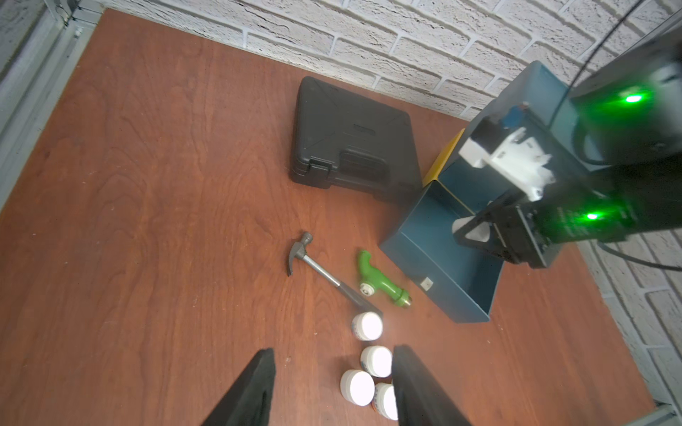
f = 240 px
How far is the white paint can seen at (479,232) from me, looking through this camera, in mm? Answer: 318 mm
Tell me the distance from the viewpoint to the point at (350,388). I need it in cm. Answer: 28.4 cm
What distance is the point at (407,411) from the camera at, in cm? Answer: 7.6 cm
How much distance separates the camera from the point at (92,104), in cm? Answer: 34.5 cm
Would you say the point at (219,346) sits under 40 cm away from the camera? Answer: yep
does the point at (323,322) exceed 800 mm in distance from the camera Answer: nope
